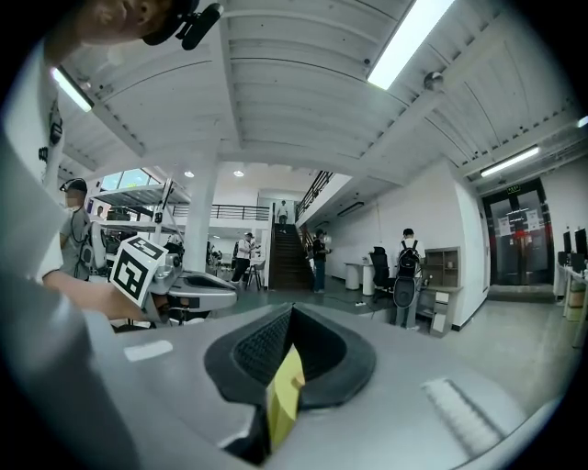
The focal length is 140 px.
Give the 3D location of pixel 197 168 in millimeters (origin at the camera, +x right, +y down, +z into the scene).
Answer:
(-1336, -934, 1582)

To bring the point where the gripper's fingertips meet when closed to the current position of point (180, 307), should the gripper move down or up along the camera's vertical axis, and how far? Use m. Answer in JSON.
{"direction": "down", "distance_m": 0.050}

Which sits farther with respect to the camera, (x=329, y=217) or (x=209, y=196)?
(x=329, y=217)

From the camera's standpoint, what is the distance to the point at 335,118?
55.11 inches

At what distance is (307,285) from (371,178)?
3126 mm

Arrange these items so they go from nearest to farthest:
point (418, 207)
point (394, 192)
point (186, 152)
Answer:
point (186, 152)
point (418, 207)
point (394, 192)

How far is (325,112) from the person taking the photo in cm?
132.4

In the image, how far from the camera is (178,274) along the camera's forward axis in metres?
0.181

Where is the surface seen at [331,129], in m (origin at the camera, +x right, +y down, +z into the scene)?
(0.504, -1.438, 1.581)

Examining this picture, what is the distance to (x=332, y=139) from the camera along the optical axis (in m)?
1.757

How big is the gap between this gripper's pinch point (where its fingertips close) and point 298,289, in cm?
367.3

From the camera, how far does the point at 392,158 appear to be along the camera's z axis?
192.8cm

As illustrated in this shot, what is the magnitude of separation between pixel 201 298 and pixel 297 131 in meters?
2.129

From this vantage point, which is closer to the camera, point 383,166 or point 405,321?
point 405,321

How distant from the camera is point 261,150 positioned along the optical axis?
5.852 ft

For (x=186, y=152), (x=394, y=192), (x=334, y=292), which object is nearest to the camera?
(x=186, y=152)

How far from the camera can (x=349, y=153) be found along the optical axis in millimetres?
2001

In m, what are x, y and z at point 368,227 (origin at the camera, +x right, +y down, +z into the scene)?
(2.060, -0.241, 3.549)

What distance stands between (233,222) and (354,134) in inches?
211.91

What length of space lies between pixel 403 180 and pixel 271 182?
5.356 m

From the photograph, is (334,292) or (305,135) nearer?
(305,135)

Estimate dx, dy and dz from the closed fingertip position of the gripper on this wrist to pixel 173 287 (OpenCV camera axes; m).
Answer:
(-0.161, 0.019, 0.044)

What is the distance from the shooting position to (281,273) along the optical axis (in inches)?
159.46

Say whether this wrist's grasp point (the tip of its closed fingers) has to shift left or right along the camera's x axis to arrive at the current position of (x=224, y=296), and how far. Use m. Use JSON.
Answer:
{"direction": "left", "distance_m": 0.096}

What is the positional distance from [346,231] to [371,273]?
1973 millimetres

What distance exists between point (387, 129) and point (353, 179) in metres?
1.066

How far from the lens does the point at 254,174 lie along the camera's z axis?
6.186 metres
